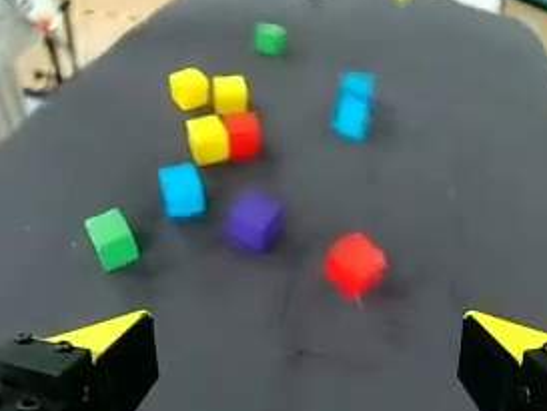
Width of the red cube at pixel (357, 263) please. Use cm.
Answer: Approximately 4.2 cm
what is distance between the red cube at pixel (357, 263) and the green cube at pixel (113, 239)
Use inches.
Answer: Approximately 6.9 in
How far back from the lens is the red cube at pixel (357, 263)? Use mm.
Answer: Approximately 292 mm
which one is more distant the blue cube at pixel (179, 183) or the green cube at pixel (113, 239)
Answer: The blue cube
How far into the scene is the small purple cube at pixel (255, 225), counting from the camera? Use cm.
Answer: Approximately 30.4 cm
